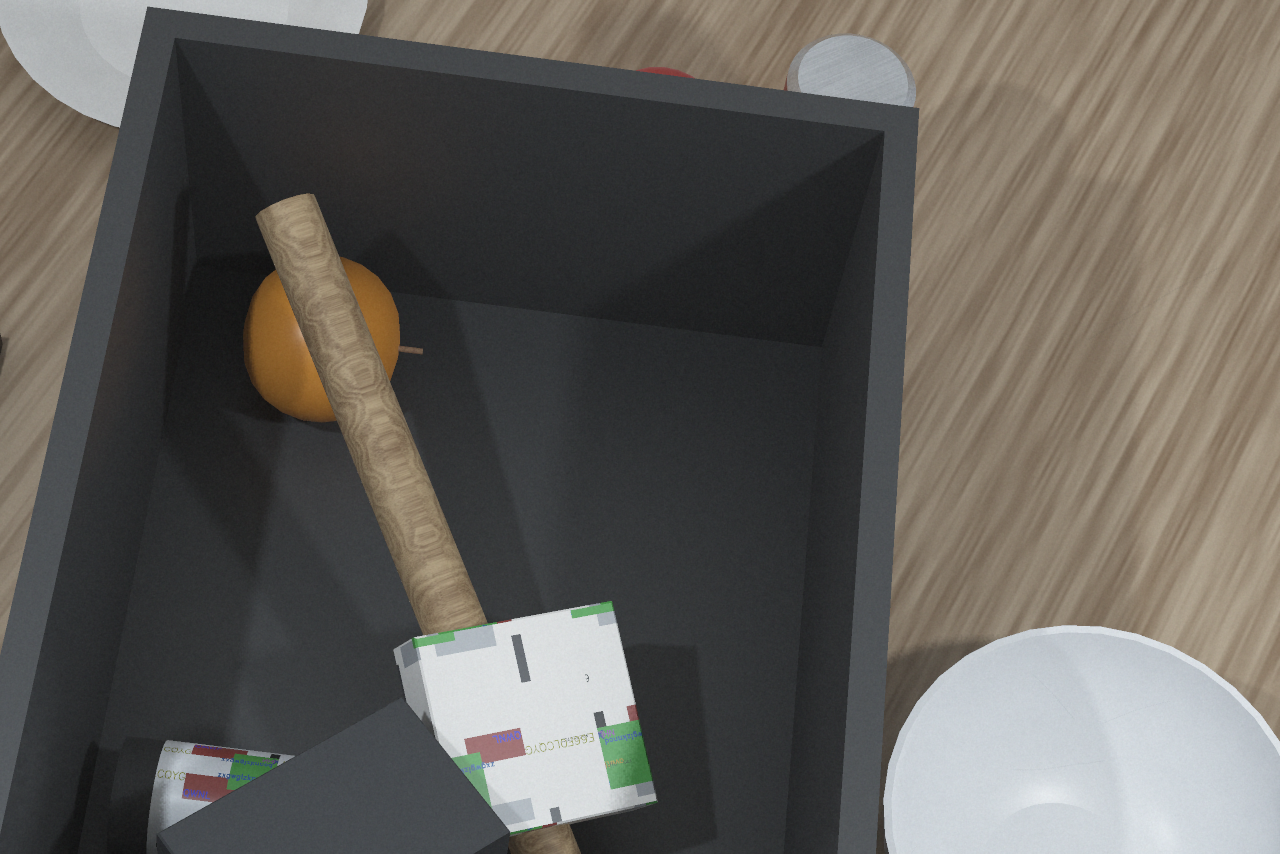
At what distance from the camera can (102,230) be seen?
1.017 metres

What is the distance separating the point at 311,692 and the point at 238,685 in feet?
0.096

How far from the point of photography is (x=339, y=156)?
3.678ft

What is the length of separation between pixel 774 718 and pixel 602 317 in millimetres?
198

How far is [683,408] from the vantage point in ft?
3.921

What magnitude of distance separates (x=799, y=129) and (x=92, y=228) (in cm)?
33.4

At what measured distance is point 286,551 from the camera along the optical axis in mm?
1146

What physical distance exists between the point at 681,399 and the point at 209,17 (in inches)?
10.54

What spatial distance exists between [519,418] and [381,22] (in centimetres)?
21.7

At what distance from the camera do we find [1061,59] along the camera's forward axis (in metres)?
1.306

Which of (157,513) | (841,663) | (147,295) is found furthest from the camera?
(157,513)

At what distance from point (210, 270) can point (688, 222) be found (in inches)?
8.58

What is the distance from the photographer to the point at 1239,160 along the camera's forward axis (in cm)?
128.7

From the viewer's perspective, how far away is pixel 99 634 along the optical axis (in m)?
1.063

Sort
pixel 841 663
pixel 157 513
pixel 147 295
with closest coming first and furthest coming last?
pixel 841 663 → pixel 147 295 → pixel 157 513

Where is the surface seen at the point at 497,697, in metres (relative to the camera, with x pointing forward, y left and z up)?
(1.040, 0.053, -0.101)

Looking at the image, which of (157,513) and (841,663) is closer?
(841,663)

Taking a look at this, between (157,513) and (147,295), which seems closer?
(147,295)

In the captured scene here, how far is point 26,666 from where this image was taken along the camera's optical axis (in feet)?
3.064

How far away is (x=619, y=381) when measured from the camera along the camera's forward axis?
1.199 meters

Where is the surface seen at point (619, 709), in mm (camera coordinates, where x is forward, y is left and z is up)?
(1056, 8, -107)

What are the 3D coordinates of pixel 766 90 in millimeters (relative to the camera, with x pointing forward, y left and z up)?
(1074, -49, 130)

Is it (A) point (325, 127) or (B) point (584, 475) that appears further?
(B) point (584, 475)
